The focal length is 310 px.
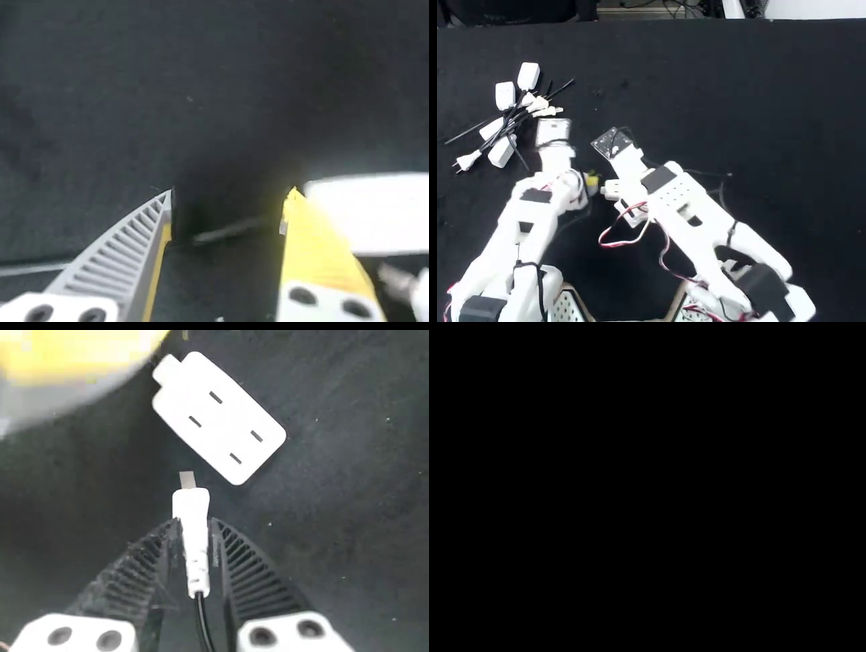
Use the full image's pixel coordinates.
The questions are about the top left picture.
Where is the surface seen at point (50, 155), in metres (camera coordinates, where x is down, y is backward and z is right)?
(-0.002, -0.135, -0.073)

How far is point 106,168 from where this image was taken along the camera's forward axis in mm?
137

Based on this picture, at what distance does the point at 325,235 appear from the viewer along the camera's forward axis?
0.316 ft

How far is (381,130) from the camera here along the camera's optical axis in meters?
0.149

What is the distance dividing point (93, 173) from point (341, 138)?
11.6 centimetres

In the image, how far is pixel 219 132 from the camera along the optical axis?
0.467 ft

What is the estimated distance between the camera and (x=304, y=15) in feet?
0.491

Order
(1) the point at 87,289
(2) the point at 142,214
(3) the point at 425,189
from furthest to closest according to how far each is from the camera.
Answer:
(3) the point at 425,189
(2) the point at 142,214
(1) the point at 87,289

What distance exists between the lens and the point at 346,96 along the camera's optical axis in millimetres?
149

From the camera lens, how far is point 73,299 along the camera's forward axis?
72 mm

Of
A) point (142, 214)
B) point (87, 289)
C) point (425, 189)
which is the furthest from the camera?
point (425, 189)

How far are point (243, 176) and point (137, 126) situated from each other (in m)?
0.054

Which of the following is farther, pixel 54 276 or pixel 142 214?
pixel 54 276

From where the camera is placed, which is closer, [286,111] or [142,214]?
[142,214]

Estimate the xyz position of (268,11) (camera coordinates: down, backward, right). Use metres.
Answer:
(-0.072, -0.148, 0.026)

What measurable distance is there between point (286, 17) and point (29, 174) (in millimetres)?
140

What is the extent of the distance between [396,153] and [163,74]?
0.116 m

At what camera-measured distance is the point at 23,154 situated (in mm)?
134

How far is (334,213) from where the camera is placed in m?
0.129

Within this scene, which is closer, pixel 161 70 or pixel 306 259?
pixel 306 259

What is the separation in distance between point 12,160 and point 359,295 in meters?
0.141

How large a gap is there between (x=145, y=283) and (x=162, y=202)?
3.7 centimetres

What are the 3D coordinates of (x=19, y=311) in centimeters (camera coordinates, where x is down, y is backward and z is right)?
(3.4, -6.8, -4.4)
